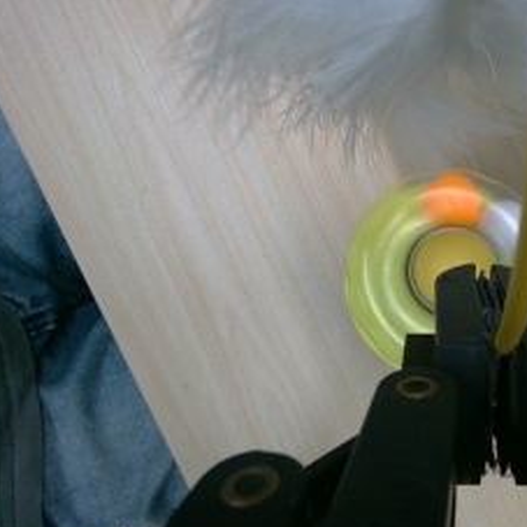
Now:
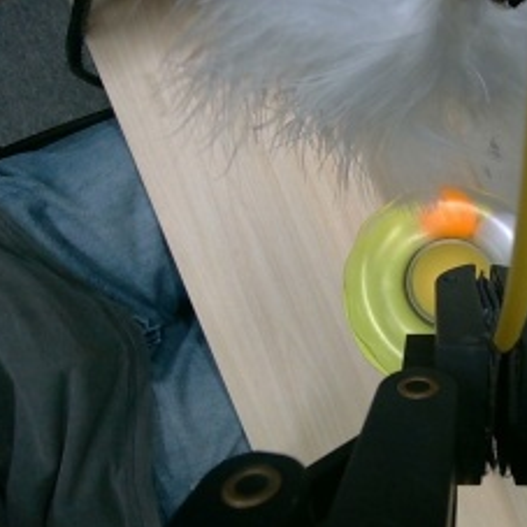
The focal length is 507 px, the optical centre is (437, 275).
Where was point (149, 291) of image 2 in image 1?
[34, 256]
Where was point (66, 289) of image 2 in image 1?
out of view
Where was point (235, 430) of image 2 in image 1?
[166, 452]
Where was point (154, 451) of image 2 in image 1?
[50, 487]
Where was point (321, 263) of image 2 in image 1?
[275, 202]
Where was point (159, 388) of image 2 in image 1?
[51, 396]
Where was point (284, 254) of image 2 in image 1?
[218, 189]
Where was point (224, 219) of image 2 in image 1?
[121, 139]
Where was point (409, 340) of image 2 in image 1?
on the gripper
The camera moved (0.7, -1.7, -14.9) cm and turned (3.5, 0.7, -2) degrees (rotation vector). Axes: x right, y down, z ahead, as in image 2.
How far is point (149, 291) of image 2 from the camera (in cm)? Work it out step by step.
Same point in image 1: (34, 256)
Lens distortion: too large to triangulate
Depth by eye ≈ 46.4 cm
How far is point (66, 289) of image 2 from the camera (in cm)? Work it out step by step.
Same point in image 1: out of view, so can't triangulate
Depth by eye ≈ 40.4 cm
